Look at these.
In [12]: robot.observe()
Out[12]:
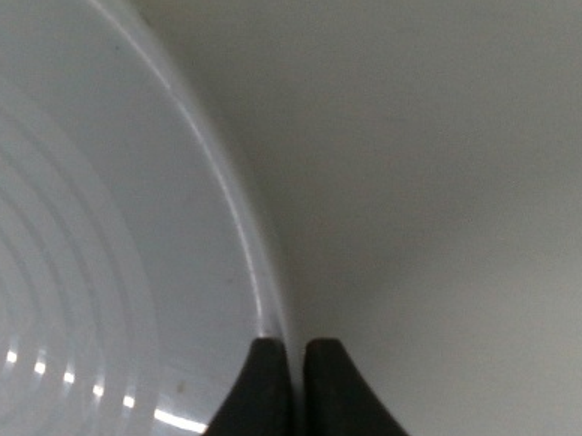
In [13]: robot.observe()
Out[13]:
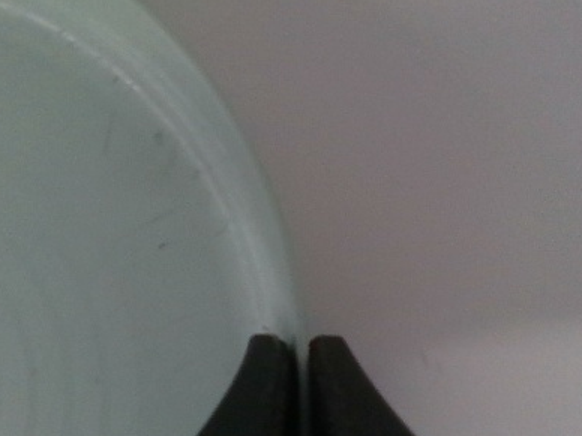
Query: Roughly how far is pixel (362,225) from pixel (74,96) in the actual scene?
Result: 6.4 cm or so.
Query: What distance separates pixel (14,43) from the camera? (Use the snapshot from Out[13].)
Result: Its depth is about 13.6 cm.
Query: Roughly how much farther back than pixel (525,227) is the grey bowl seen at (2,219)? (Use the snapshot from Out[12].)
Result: It's 2.3 cm farther away.
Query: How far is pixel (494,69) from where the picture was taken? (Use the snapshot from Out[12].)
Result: Close to 11.8 cm.
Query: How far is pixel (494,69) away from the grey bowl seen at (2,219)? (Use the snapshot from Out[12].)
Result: Best guess: 10.6 cm.
